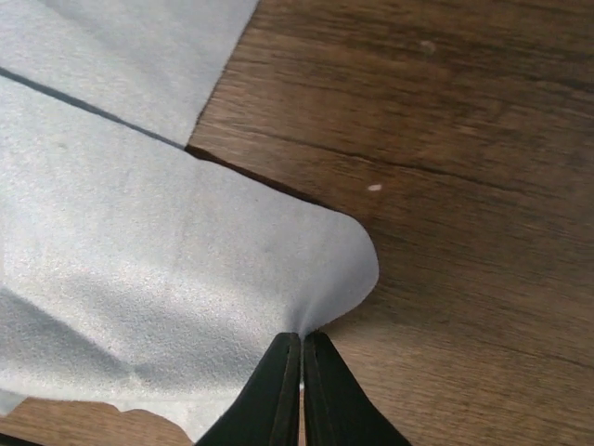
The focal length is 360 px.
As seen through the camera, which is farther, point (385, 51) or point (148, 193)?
point (148, 193)

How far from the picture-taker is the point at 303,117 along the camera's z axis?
0.236 ft

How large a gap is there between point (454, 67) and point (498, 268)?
0.150ft

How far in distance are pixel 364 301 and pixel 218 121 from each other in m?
0.056

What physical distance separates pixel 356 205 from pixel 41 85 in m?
0.074

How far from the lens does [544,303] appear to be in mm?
84

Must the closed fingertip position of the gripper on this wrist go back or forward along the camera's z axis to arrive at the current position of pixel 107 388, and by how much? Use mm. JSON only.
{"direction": "forward", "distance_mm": 30}

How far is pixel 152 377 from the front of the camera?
11.6 cm

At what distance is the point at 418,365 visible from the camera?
0.102 meters

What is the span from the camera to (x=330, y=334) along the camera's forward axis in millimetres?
102

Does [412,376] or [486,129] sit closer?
[486,129]

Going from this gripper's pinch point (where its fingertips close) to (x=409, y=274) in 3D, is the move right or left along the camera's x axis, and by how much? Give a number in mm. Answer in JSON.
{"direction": "right", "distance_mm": 26}

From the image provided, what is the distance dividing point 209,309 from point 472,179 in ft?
0.237

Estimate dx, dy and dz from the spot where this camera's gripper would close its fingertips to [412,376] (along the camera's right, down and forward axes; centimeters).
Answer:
(3.3, 1.0, 1.0)

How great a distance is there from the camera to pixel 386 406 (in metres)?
0.114

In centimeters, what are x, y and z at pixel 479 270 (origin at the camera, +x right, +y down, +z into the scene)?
(4.2, 1.1, 8.3)

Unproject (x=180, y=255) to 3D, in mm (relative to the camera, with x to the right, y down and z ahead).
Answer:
(-29, 8, 92)

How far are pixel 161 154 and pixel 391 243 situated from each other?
5.6 centimetres

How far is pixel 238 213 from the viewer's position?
0.276 ft

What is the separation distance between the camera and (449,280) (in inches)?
3.37

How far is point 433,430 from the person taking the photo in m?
0.116

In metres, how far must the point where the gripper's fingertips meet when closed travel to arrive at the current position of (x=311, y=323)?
0.009

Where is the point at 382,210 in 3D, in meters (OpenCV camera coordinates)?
(0.019, -0.003, 0.079)

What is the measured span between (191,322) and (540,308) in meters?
0.090

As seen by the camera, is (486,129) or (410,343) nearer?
(486,129)
